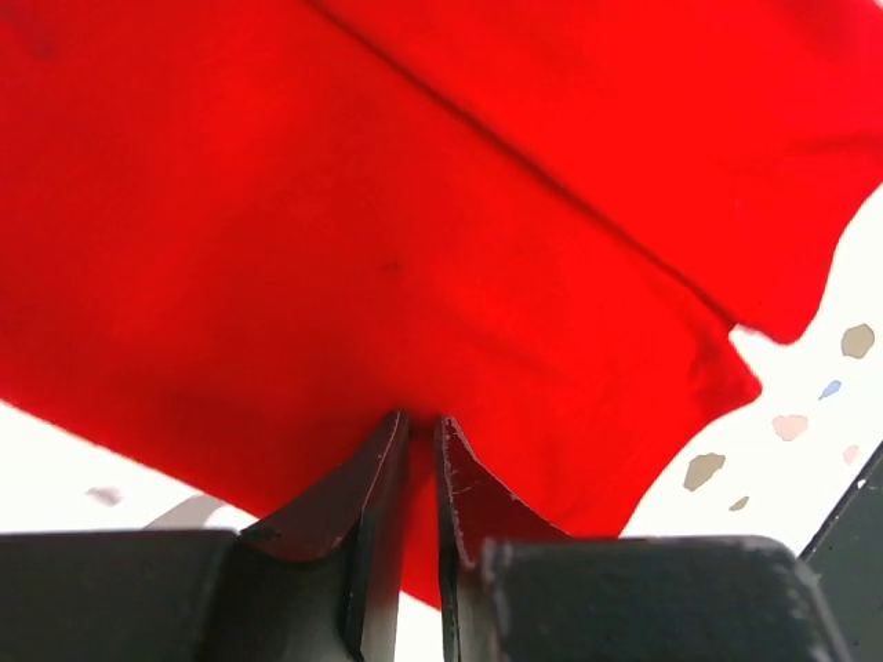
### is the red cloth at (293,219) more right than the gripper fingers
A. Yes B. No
B

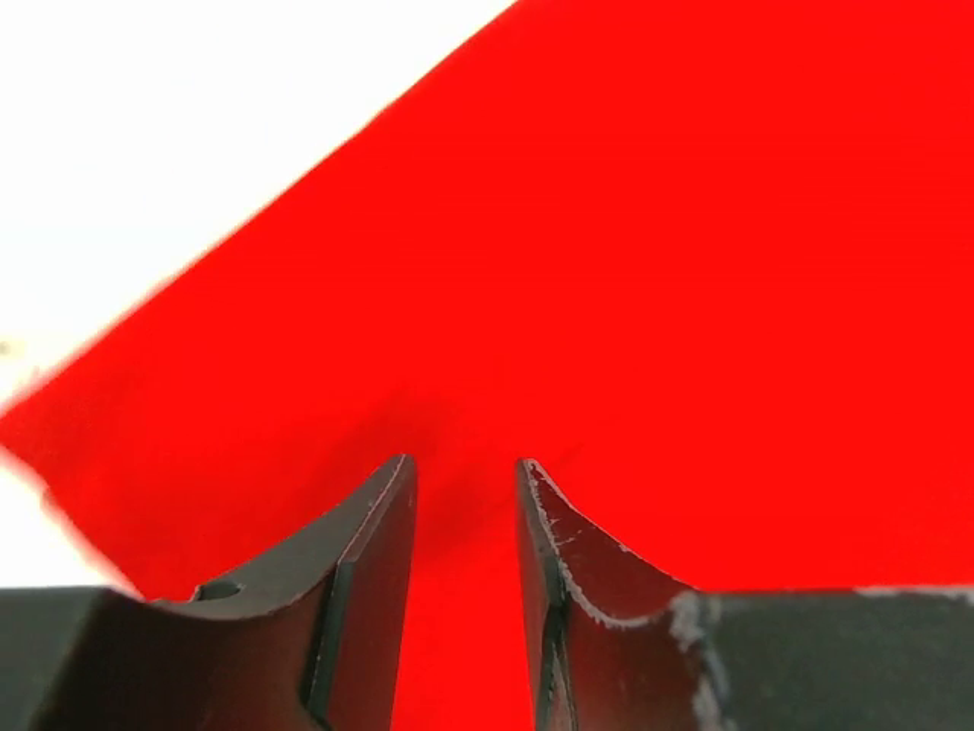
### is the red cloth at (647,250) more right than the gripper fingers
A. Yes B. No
A

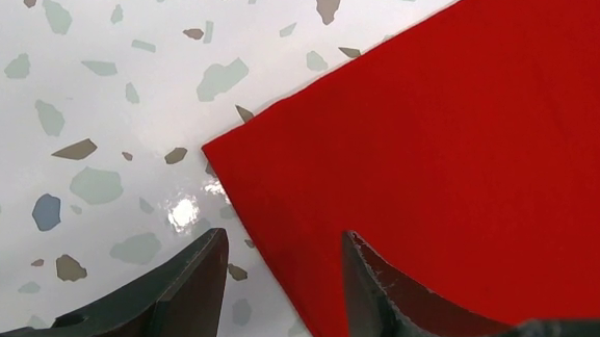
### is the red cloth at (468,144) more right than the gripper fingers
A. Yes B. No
A

